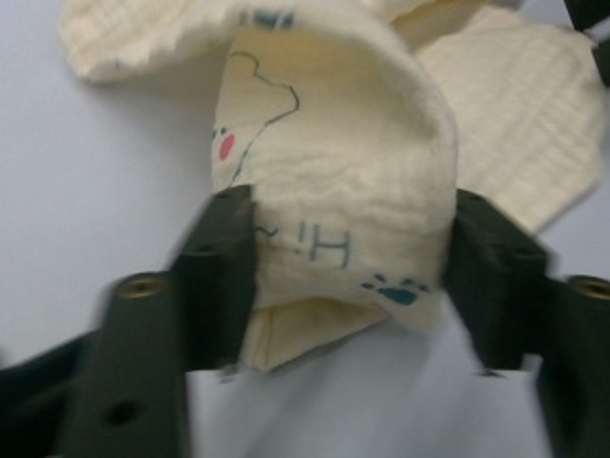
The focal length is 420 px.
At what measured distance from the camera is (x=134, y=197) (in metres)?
0.16

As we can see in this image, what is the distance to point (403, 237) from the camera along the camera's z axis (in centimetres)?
9.2

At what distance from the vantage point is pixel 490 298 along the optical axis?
0.08m

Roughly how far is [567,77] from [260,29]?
13.0 cm

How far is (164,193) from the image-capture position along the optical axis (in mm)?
164

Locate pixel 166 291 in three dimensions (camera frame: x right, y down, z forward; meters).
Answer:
(-0.024, 0.011, 0.073)

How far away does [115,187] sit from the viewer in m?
0.17

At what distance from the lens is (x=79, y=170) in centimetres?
17.1

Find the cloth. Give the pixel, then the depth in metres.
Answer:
(344,191), 0.094 metres

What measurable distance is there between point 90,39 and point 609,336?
0.22m

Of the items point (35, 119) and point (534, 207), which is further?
point (35, 119)

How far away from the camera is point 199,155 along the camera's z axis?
0.17 m

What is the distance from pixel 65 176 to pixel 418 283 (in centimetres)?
14.7

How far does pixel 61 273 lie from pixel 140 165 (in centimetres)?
5.2

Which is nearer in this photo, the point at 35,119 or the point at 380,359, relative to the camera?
the point at 380,359

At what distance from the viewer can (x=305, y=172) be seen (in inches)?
3.90

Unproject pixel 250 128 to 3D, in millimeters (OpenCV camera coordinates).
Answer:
(-15, -27, 114)
